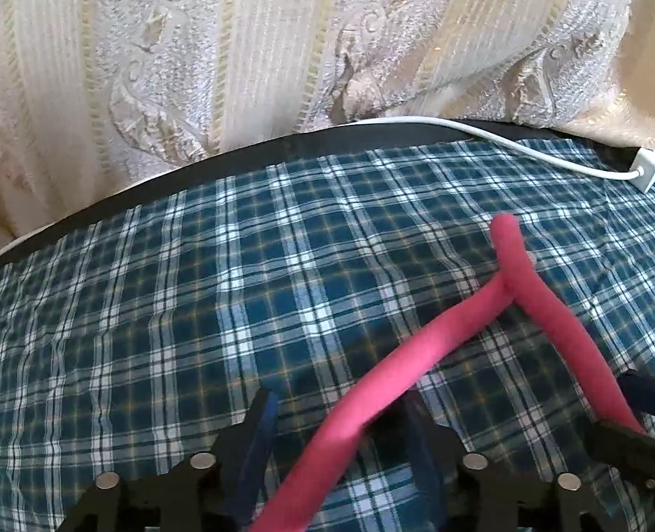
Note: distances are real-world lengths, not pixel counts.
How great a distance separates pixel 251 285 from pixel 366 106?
18.5 cm

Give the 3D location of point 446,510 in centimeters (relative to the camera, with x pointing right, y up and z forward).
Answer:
(2.8, -5.5, 5.7)

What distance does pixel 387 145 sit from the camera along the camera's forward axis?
25.4cm

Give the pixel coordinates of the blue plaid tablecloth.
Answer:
(120, 355)

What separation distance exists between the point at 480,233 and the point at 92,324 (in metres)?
0.235

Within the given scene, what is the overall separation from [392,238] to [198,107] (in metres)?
0.181

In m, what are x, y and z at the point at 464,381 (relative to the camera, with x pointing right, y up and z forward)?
(0.058, -0.047, 0.124)

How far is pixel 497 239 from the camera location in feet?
0.475

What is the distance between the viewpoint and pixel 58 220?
23.8cm

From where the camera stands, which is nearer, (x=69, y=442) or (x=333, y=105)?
(x=69, y=442)

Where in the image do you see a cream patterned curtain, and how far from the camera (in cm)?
(281,55), 20.4 cm

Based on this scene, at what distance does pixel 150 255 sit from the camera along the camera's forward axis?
188mm

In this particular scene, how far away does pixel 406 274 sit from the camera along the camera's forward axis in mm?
163

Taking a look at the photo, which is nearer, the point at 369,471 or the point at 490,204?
the point at 369,471

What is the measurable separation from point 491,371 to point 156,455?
0.489 ft

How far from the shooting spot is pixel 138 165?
241 millimetres

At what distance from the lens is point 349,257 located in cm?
17.3

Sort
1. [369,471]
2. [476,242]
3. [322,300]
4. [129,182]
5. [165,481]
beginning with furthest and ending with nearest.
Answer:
[129,182] → [476,242] → [322,300] → [369,471] → [165,481]

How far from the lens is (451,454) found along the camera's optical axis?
74 mm
